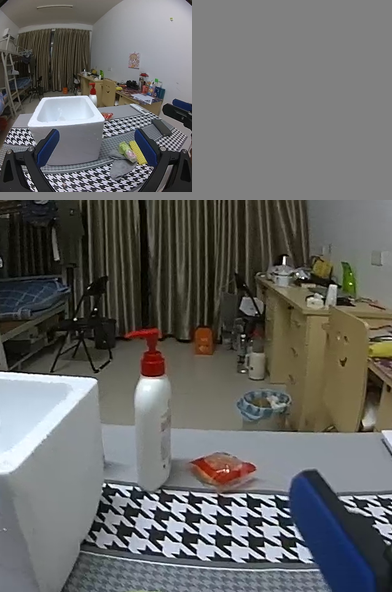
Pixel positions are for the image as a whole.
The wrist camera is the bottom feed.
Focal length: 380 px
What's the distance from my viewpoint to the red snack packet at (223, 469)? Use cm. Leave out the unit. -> 47.8
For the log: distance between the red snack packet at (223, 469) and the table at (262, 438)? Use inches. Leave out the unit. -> 5.7
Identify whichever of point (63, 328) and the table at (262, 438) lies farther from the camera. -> point (63, 328)
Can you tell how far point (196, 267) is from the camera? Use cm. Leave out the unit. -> 371.2
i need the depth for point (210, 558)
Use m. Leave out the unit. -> 0.366
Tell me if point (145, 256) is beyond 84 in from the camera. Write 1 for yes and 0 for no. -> 1
